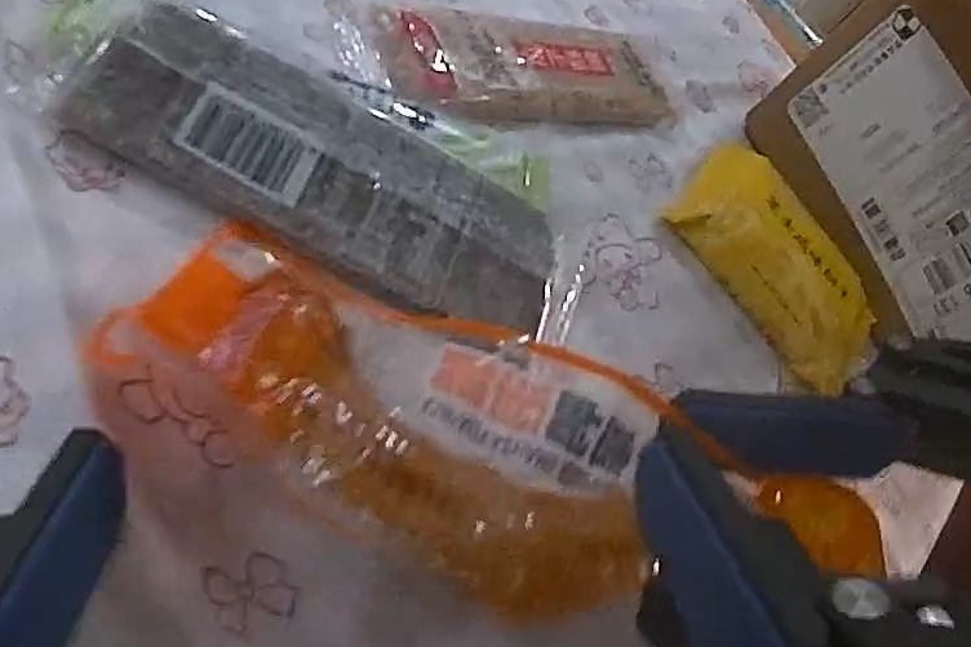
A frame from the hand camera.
If a pointer landed on the yellow pack seen at 771,257 when it was meant for the orange snack pack seen at 448,448, which direction would correct it, right or left? Left.
To keep a tool well away from the orange snack pack seen at 448,448, on which side of the yellow pack seen at 771,257 should it wait, right or left in the image? Right.
Would a gripper moving from the dark seaweed pack seen at 306,167 to the brown bar pack seen at 527,82 need to go rightward in the frame? Yes.
For a person facing the camera, which one is on their left, the dark seaweed pack seen at 306,167 or the brown bar pack seen at 527,82? The brown bar pack.
